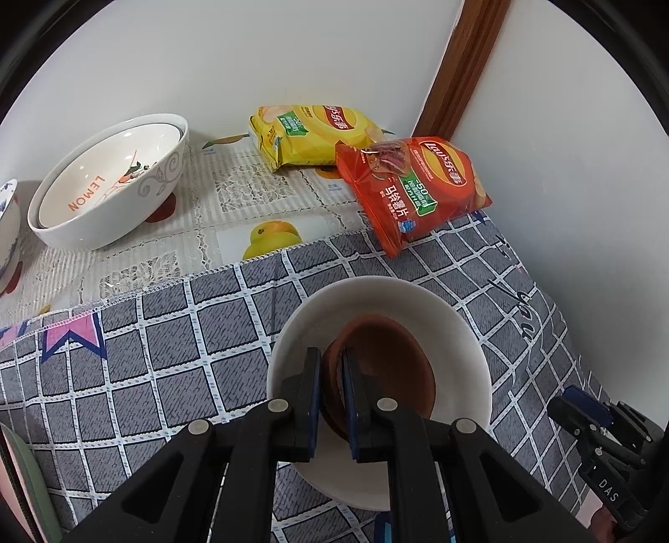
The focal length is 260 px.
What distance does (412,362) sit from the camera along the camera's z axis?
133 mm

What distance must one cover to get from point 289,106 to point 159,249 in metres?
0.224

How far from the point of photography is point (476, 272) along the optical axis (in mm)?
245

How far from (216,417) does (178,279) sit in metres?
0.105

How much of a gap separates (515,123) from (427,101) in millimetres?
182

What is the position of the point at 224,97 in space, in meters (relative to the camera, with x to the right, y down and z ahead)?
(-0.141, -0.257, 0.249)

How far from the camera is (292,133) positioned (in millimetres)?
231

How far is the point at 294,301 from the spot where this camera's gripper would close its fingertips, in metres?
0.066

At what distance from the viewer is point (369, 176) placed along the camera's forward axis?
0.699ft

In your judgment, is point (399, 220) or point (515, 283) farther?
point (515, 283)

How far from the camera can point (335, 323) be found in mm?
139

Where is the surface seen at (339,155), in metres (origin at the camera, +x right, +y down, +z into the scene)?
(0.009, -0.134, 0.230)

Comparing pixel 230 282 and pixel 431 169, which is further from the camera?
pixel 431 169

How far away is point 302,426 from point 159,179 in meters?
0.201

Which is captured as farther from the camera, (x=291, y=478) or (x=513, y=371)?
(x=513, y=371)

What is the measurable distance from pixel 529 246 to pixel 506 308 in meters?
0.250

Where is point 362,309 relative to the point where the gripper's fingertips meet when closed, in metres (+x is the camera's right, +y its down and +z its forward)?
(0.018, -0.024, 0.015)

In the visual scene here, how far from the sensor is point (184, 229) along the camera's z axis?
20.2cm

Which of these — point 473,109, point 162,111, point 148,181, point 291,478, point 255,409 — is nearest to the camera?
point 255,409

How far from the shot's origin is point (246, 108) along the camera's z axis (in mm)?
278

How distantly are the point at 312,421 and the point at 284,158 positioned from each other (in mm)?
251

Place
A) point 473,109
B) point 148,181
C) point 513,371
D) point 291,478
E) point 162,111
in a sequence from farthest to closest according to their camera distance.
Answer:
point 473,109 > point 162,111 > point 513,371 > point 148,181 > point 291,478

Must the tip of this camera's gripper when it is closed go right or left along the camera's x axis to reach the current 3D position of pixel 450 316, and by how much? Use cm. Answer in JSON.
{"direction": "right", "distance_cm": 7.2}

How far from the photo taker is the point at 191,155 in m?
0.262

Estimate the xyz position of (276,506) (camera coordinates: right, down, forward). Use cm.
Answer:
(-3.3, 13.0, 11.1)

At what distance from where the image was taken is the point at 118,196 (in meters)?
0.128

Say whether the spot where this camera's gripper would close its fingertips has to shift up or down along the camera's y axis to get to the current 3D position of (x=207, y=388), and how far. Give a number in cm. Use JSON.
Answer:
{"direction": "down", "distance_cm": 2.8}
